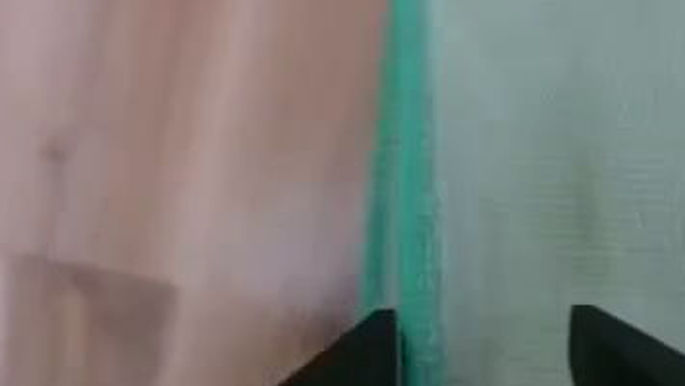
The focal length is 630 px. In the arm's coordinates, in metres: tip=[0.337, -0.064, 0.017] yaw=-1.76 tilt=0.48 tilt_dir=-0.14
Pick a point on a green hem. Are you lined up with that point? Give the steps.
Green hem: at (402, 163)
Where the gripper would land: (474, 330)
Gap right in the picture ≈ -0.015 m
Gap up in the picture ≈ 0.036 m
Picture right, in the arm's axes = (cos(yaw), sin(yaw)) = (cos(-1.76), sin(-1.76)) = (-0.188, -0.982)
Picture up, in the arm's axes = (-sin(yaw), cos(yaw)) = (0.982, -0.188)
Move = gap right * picture right + gap up * picture up = -0.015 * (-0.188, -0.982) + 0.036 * (0.982, -0.188) = (0.038, 0.008) m
New position = tip + move = (0.337, -0.064) + (0.038, 0.008) = (0.375, -0.056) m
Distance to move = sqrt(0.038^2 + 0.008^2) = 0.039 m
Lined up (within 0.02 m)? 0.039 >= 0.02, so no
